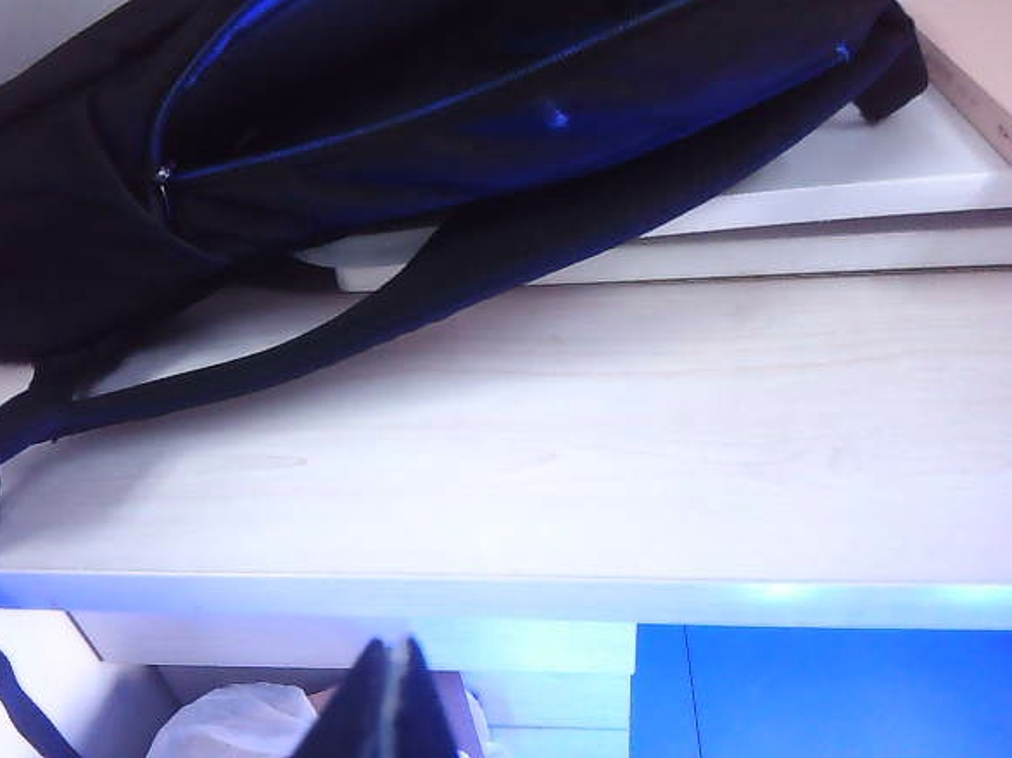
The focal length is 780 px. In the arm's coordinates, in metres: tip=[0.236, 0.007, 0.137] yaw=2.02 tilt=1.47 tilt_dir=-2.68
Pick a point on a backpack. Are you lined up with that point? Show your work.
Backpack: at (477, 85)
Spot straight below the gripper: below the image
Error right in the image ≈ 0.007 m
Error up in the image ≈ 0.215 m
Image right, in the arm's axes = (cos(yaw), sin(yaw)) = (cos(2.02), sin(2.02)) = (-0.434, 0.901)
Image up, in the arm's axes = (-sin(yaw), cos(yaw)) = (-0.901, -0.434)
Move = error right × image right + error up × image up = 0.007 × (-0.434, 0.901) + 0.215 × (-0.901, -0.434) = (-0.197, -0.087) m
Target = tip + move = (0.236, 0.007) + (-0.197, -0.087) = (0.039, -0.080) m
Length of the move = √((-0.197)² + (-0.087)²) = 0.215 m
Lined up (within 0.02 m)? 0.215 ≥ 0.02, so no
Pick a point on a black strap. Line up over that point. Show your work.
Black strap: at (220, 370)
Spot straight below the gripper: below the image
Error right in the image ≈ -0.099 m
Error up in the image ≈ 0.186 m
Image right, in the arm's axes = (cos(yaw), sin(yaw)) = (cos(2.02), sin(2.02)) = (-0.434, 0.901)
Image up, in the arm's axes = (-sin(yaw), cos(yaw)) = (-0.901, -0.434)
Move = error right × image right + error up × image up = -0.099 × (-0.434, 0.901) + 0.186 × (-0.901, -0.434) = (-0.125, -0.170) m
Target = tip + move = (0.236, 0.007) + (-0.125, -0.170) = (0.111, -0.163) m
Length of the move = √((-0.125)² + (-0.170)²) = 0.211 m
Lined up already (within 0.02 m)? 0.211 ≥ 0.02, so no
